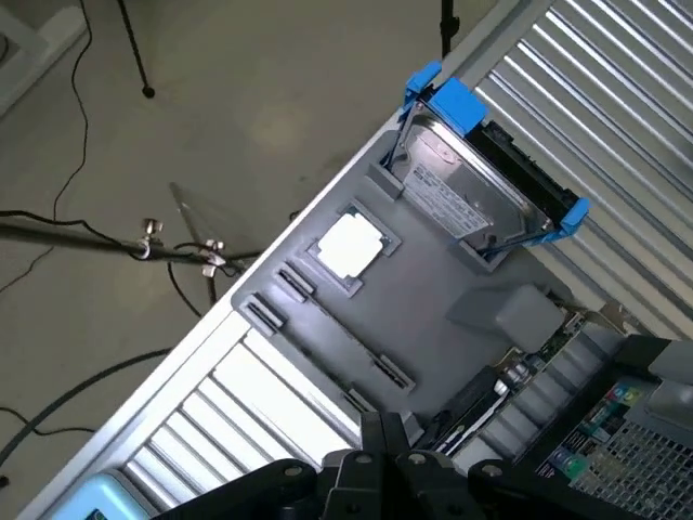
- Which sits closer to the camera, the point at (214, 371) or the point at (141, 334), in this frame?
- The point at (214, 371)
